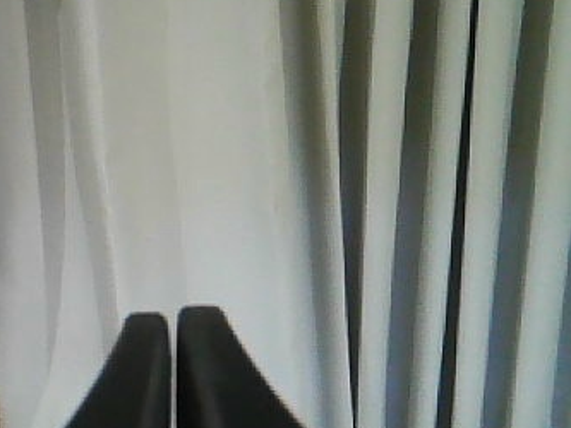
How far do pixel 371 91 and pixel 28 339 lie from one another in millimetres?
526

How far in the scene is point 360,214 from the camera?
1.12 metres

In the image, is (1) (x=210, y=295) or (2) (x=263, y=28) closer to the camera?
(2) (x=263, y=28)

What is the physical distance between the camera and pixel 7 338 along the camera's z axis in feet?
3.45

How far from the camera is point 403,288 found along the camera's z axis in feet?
3.99

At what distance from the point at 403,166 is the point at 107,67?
42.1 cm

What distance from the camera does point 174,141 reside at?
97.7cm

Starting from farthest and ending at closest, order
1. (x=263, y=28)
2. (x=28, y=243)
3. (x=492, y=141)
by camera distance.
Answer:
1. (x=492, y=141)
2. (x=28, y=243)
3. (x=263, y=28)

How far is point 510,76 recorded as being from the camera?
1167 mm

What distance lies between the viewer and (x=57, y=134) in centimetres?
97.6

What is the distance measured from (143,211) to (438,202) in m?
0.39

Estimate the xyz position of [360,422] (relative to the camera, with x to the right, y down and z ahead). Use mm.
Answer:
(102, 291, 1249)

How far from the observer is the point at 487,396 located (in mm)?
1340

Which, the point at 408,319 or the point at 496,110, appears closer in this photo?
the point at 496,110

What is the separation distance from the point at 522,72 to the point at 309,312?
43.9 cm

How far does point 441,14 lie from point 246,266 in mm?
382

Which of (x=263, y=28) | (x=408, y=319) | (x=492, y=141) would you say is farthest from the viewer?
(x=408, y=319)

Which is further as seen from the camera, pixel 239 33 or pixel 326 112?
pixel 326 112

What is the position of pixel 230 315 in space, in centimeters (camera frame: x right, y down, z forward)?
(-6.8, 12.7, 107.1)

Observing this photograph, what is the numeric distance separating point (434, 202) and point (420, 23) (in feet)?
0.77

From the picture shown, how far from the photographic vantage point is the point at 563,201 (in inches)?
49.17

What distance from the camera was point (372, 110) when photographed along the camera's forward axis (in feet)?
3.46

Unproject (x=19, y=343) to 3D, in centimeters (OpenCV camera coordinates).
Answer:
(-33.4, 16.5, 105.7)
